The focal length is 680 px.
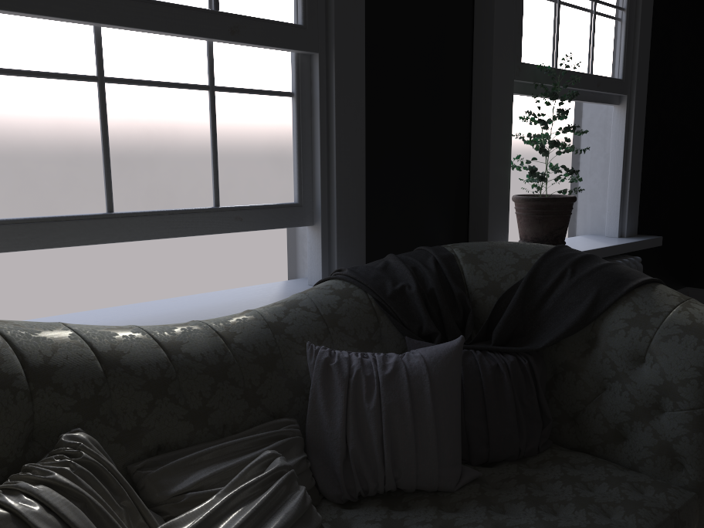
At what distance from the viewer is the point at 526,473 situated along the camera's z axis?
2206mm

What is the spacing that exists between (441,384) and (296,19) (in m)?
1.60

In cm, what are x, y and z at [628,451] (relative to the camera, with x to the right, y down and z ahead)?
(96, 65, 232)

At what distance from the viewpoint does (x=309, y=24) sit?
2.83 m

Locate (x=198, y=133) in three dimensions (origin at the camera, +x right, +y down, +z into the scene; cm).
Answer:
(-58, -49, 262)

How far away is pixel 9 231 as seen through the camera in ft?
7.16

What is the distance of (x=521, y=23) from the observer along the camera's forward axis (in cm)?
381

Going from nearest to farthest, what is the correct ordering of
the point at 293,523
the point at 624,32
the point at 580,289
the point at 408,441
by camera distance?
the point at 293,523
the point at 408,441
the point at 580,289
the point at 624,32

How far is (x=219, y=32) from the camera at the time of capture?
8.37 feet

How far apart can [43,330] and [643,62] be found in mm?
4399

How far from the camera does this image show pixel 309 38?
2830mm

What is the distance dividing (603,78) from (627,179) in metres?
0.78

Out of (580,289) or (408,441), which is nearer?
(408,441)

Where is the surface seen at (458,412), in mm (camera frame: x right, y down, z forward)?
(342, 476, 2168)

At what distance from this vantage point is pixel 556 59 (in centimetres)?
411

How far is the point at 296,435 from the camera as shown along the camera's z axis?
80.7 inches

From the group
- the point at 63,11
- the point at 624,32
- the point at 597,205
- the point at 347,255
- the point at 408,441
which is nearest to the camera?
the point at 408,441

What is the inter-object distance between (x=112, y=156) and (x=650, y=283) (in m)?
1.97

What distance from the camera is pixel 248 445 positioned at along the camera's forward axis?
6.40ft

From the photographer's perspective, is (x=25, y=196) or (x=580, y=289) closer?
(x=25, y=196)

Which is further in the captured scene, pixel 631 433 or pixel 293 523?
pixel 631 433

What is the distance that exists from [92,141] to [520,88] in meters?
2.52

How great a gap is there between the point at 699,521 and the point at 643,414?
0.37 metres
